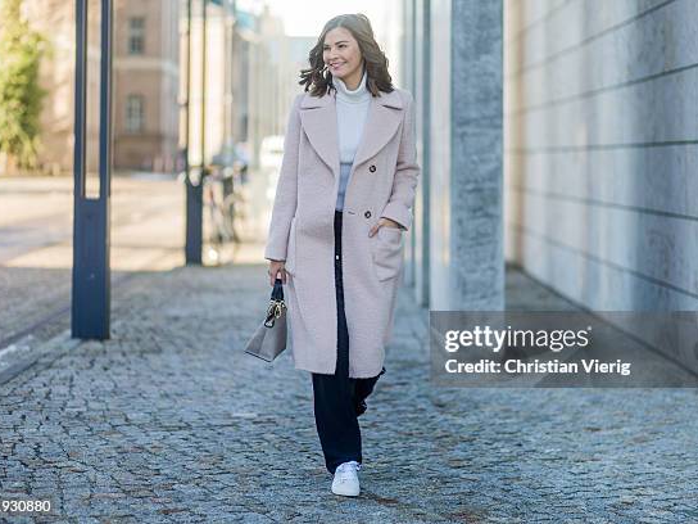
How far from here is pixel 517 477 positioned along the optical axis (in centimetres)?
916

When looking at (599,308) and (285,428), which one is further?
(599,308)

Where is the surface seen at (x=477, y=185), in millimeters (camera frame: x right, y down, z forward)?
(773, -458, 13964)

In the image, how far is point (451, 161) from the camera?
46.0 ft

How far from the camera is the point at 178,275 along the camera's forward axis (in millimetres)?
24588

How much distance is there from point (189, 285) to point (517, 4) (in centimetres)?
710

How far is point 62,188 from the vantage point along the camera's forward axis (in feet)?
231

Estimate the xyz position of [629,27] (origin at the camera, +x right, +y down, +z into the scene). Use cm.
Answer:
(196, -164, 1631)

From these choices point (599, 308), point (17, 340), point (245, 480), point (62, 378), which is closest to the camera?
point (245, 480)

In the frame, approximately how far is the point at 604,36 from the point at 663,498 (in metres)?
9.60

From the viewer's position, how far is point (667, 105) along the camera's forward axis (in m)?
14.4

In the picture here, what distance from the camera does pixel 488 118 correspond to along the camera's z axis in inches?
548

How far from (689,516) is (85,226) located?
25.2 feet

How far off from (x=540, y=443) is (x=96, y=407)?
7.62 feet

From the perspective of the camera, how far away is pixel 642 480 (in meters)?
9.09

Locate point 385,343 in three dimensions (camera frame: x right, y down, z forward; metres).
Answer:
(0.14, 0.30, 8.65)

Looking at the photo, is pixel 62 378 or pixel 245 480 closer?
pixel 245 480

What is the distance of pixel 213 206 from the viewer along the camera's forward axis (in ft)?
93.7

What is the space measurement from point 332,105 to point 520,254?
18820 mm

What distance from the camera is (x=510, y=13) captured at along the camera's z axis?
29110 millimetres

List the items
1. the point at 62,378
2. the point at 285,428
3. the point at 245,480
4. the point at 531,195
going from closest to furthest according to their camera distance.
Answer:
the point at 245,480
the point at 285,428
the point at 62,378
the point at 531,195

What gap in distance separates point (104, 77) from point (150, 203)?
4144 centimetres
